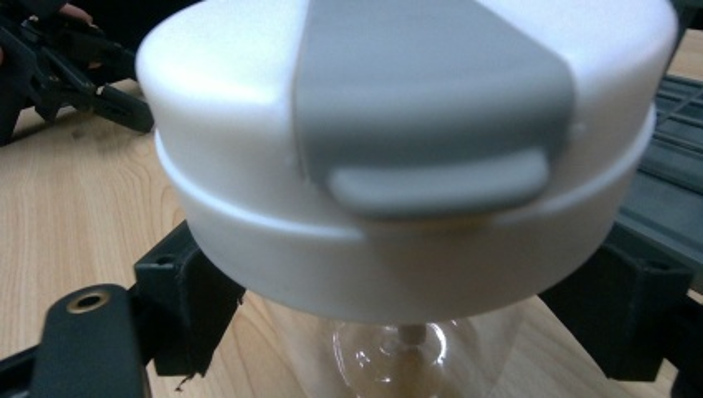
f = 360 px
How far apart are the spot at pixel 25,236 and the spot at pixel 67,241 in real space, point to point in meters? A rough figure will do. Around 0.03 m.
Depth of the spot at pixel 456,367 from the viewer in meters? A rough figure will do. Approximately 0.12 m.
Along the viewing direction, how far away is the spot at pixel 591,364 in meters? A rough figure will do. Depth: 0.12 m.
Depth estimate for the spot at pixel 25,236, please. (in meters) A rough figure will do. Close to 0.20 m.
How far off is the lid at 398,125 from whoever took this picture in meters? A rough figure will do. About 0.04 m.
quick q: the spot at pixel 506,347 under 0.2 m from the cam? Yes.
please estimate depth for the spot at pixel 511,345
(in meters) A rough figure will do. Its depth is about 0.13 m.
